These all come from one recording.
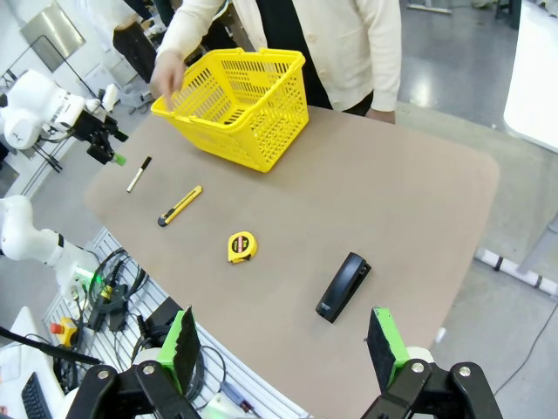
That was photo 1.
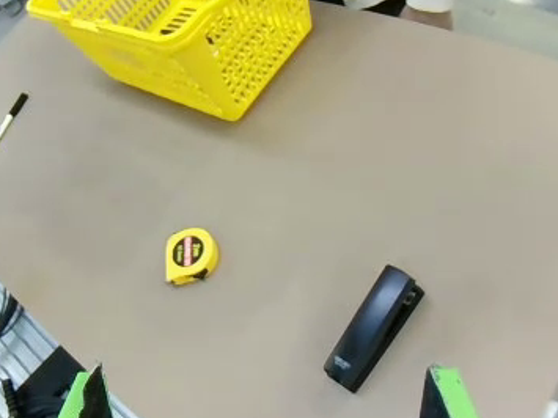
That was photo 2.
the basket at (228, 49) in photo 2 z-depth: 63 centimetres.
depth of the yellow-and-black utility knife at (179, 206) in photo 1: 78 centimetres.
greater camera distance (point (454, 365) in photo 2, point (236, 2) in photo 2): Point (236, 2) in photo 2.
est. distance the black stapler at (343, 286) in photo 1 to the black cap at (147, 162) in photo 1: 76 centimetres.
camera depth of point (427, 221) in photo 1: 54 centimetres.
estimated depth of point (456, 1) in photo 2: 201 centimetres.
